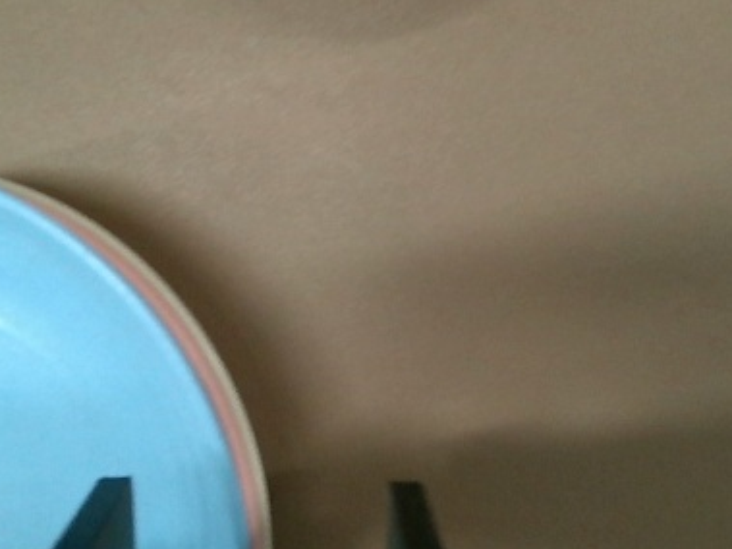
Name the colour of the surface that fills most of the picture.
Brown or tan

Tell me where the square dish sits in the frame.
The dish at the left edge has a curved, round rim rather than a square one.

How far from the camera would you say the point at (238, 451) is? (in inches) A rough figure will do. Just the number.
7

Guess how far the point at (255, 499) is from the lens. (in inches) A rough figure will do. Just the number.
7

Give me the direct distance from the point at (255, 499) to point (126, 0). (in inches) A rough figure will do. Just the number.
6

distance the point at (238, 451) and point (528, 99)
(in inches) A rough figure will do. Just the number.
5

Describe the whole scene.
A round plate or shallow dish is partly in view at the lower left, resting on a plain brown surface. Soft shadows fall across the surface, and the image is a little blurry. Two dark gripper tips poke in from the bottom edge.

